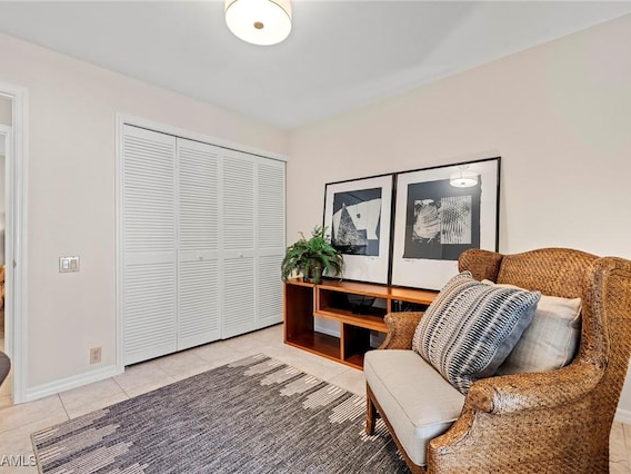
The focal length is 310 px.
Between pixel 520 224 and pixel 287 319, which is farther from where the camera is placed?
pixel 287 319

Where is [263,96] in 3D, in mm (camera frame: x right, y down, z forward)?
(-484, -1318, 2878)

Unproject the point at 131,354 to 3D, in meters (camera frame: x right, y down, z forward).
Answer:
(-1.55, 0.99, 2.59)

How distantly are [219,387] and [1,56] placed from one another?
264cm

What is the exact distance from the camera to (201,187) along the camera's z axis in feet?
9.99

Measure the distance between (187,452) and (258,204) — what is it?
8.09ft

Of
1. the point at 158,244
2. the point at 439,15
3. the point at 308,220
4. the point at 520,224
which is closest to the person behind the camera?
the point at 439,15

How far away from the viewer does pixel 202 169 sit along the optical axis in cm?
305

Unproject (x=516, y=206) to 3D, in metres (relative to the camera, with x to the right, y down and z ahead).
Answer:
(1.43, -0.22, 2.19)

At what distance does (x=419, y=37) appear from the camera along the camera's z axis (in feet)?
6.65

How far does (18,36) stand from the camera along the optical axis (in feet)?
6.63

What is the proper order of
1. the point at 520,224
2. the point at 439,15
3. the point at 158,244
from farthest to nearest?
the point at 158,244 > the point at 520,224 > the point at 439,15

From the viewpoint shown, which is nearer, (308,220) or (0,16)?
(0,16)

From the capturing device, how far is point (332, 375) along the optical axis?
95.6 inches

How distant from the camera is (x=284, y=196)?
12.6 ft

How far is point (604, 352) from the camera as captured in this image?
110 centimetres

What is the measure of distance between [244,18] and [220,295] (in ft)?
8.08

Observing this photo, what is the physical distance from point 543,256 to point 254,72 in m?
2.36

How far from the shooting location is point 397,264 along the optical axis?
2.73 m

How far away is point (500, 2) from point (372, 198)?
63.9 inches

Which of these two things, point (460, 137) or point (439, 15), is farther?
point (460, 137)

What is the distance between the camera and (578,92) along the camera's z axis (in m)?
1.96

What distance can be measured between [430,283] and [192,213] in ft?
7.43
